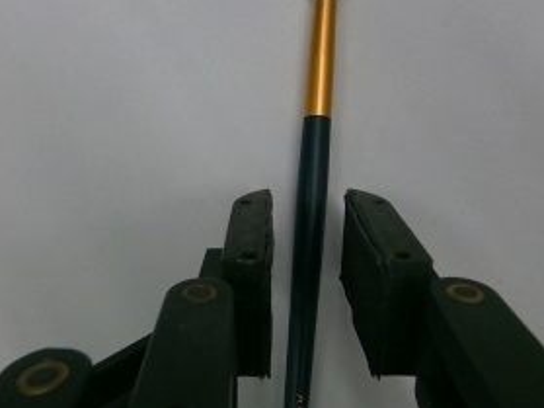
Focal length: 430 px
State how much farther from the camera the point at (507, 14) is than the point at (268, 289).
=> 1.9 inches.
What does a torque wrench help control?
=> How tightly a fastener is turned
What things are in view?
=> A slim dark rod with a gold-coloured section, two black gripper jaws with their linkages, and a plain pale surface.
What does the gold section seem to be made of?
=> It looks like smooth, shiny metal.
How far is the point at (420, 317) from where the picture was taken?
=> 2.9 inches.
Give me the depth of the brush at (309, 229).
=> 4.4 inches.
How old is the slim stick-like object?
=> I can't tell its age from the photo.
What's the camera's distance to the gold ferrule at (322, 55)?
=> 4.6 inches.
